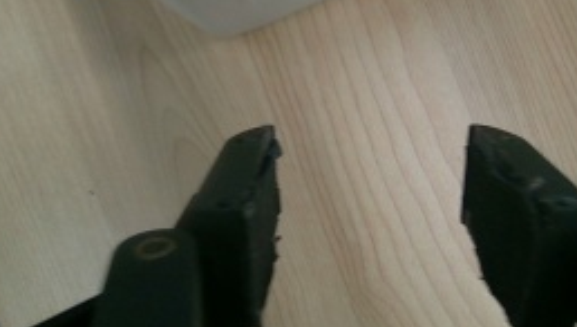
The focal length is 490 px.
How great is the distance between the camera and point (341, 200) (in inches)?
8.95

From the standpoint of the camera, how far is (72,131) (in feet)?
0.772

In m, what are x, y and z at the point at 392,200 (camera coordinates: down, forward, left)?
(0.017, 0.225, -0.049)

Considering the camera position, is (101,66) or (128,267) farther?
(101,66)

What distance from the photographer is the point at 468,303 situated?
0.226 meters

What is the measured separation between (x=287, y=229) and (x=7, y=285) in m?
0.133

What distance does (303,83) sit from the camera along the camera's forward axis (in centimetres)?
22.5

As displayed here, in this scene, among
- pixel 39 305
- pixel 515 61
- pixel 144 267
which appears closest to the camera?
pixel 144 267

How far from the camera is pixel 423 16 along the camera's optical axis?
0.219m

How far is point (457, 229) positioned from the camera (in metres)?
0.224

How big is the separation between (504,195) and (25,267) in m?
0.230

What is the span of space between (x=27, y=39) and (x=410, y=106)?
181mm

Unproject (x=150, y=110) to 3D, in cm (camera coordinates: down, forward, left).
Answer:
(-2.5, 23.2, 6.3)

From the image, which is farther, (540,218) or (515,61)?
(515,61)

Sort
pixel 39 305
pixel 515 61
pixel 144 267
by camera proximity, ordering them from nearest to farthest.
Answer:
pixel 144 267
pixel 515 61
pixel 39 305

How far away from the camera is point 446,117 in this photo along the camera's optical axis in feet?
0.725

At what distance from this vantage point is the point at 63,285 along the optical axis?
240mm

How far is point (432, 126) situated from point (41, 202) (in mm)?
186

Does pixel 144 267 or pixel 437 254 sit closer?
pixel 144 267

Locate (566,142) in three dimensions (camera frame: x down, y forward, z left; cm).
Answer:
(-1.0, 21.7, -13.1)

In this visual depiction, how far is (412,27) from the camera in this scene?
219mm

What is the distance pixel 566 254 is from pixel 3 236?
24.5 centimetres

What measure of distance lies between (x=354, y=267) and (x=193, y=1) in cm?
13.9
